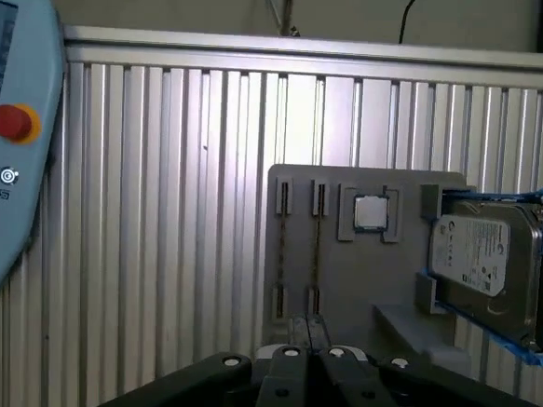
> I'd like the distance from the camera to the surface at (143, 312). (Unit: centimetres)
38.8 centimetres.
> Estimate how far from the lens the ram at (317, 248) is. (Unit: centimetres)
37.5 centimetres.
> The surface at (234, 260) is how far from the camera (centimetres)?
38.8 centimetres.
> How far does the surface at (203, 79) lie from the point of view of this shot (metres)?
0.381 metres.
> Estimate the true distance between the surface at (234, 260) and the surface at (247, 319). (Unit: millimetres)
65 millimetres.
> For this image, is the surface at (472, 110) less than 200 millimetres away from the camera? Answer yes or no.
No.
